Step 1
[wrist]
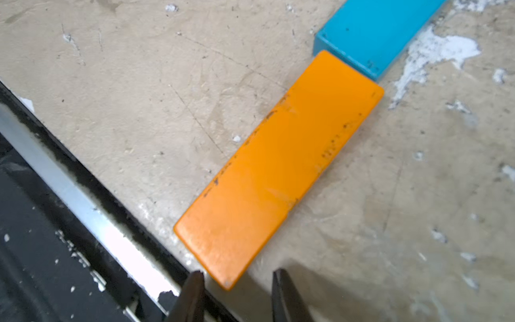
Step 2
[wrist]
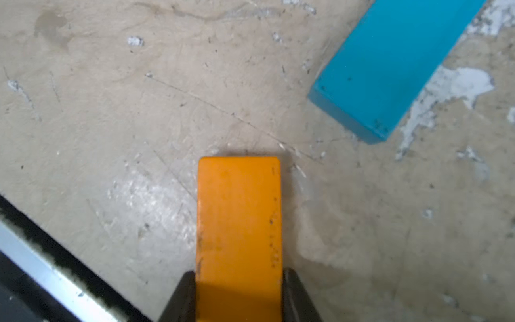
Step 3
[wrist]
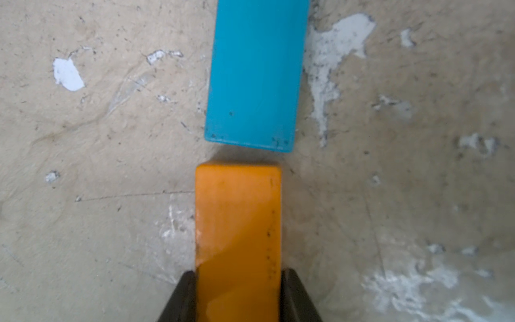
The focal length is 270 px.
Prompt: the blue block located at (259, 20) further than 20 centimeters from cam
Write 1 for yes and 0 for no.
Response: 0

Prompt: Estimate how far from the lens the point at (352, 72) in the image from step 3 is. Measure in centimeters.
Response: 9.3 centimeters.

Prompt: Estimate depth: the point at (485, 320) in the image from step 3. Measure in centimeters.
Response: 9.7 centimeters.

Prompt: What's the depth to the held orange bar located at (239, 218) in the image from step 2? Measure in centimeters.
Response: 9.1 centimeters.

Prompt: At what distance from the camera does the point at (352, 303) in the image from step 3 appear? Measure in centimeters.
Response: 10.2 centimeters.

